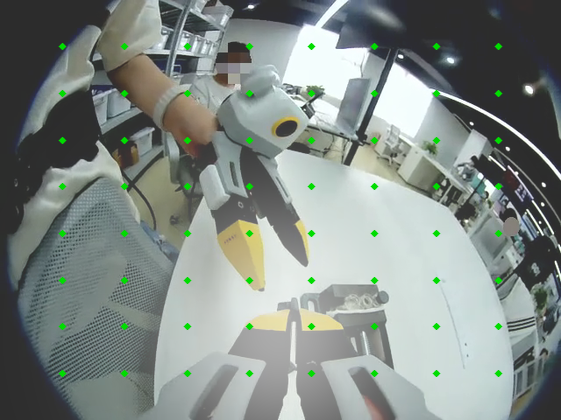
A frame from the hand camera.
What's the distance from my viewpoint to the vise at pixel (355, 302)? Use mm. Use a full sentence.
The camera is separated from the vise at pixel (355, 302) by 213 mm.

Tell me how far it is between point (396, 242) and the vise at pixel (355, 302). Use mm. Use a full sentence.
Taking depth into account, point (396, 242) and the vise at pixel (355, 302) are 276 mm apart.

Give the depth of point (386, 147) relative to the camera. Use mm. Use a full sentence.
The picture puts point (386, 147) at a depth of 3848 mm.

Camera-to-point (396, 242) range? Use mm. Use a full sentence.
From the viewpoint of this photo, point (396, 242) is 411 mm away.

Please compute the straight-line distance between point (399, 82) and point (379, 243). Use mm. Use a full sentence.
The vector from point (399, 82) to point (379, 243) has a length of 5053 mm.

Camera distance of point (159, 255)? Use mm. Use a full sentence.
The distance between the lens and point (159, 255) is 209 mm.

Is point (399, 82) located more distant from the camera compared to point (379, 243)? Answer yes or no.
yes

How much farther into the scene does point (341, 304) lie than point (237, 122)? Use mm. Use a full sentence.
The difference in camera distance, point (341, 304) minus point (237, 122), is 79 mm.

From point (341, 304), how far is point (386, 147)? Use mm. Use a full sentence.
In the real scene, point (341, 304) and point (386, 147) are separated by 4717 mm, point to point.

